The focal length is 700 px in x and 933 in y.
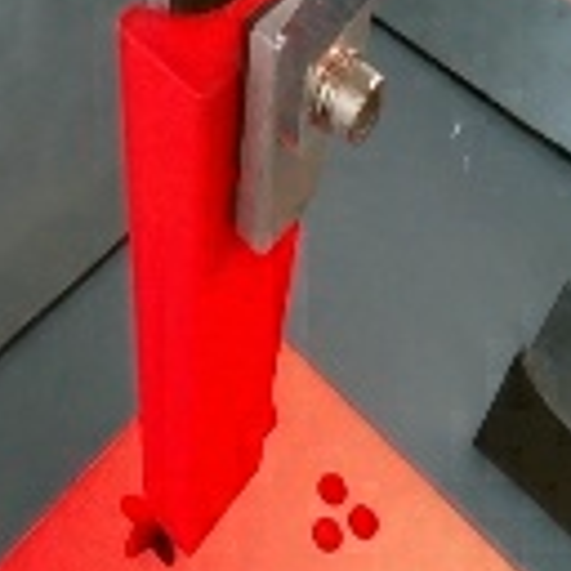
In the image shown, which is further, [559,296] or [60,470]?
[559,296]

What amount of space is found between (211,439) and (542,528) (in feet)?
1.004

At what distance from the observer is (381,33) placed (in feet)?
2.184

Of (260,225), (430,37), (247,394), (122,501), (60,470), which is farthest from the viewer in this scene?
(430,37)

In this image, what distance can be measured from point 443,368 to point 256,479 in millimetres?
170

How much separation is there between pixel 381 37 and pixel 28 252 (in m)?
0.369

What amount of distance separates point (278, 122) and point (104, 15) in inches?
14.13

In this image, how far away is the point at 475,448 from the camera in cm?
45.7

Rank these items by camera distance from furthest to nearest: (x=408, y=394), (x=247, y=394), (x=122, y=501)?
1. (x=408, y=394)
2. (x=122, y=501)
3. (x=247, y=394)

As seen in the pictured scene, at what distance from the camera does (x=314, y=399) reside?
400mm

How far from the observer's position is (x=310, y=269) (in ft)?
1.683

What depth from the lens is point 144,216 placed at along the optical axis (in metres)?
0.149

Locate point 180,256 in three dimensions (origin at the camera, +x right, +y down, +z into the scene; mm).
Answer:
(-22, -5, 147)

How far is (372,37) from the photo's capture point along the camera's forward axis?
66.1 cm

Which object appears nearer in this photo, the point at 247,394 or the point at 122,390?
the point at 247,394

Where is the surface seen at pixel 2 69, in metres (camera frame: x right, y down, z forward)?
(-0.170, -0.098, 0.402)

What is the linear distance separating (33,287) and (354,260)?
0.229 meters

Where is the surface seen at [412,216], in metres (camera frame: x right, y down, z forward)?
(0.095, -0.039, 0.552)

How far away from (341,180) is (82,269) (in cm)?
21.0

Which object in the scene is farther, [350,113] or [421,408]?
[421,408]

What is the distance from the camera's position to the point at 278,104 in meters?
0.123

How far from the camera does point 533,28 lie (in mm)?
608

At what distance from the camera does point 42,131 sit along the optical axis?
43.2 cm
